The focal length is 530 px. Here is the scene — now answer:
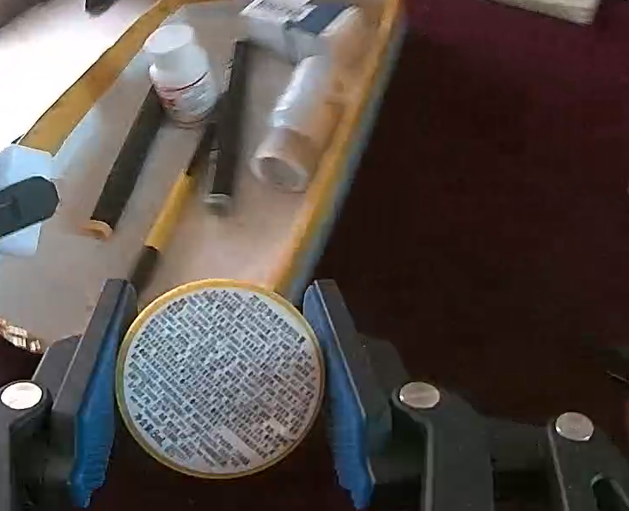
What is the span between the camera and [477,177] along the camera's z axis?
26.5 centimetres

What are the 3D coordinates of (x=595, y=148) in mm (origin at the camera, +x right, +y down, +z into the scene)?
(156, -50, 256)

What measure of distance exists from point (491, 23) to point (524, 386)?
25.0 cm

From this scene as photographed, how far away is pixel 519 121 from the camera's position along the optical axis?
0.914 ft

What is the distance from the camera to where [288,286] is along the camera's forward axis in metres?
0.215

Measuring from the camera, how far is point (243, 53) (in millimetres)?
337

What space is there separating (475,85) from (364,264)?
0.456 feet

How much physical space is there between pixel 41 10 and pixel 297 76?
283.5cm

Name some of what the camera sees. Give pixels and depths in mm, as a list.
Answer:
- maroon worktop [524,128]: 275 mm
- round yellow-rimmed tin [221,377]: 97 mm

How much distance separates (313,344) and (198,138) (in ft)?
0.783

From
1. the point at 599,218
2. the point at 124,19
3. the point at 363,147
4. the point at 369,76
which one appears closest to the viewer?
the point at 599,218

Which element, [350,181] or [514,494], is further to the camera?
[350,181]

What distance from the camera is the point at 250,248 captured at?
0.265m

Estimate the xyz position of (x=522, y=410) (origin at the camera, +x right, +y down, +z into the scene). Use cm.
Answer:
(8.5, 6.4, 19.6)

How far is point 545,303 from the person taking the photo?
21.9cm

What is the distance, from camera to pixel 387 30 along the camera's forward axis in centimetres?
28.2

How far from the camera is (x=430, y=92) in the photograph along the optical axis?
0.306 m

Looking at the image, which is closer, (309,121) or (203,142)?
(309,121)
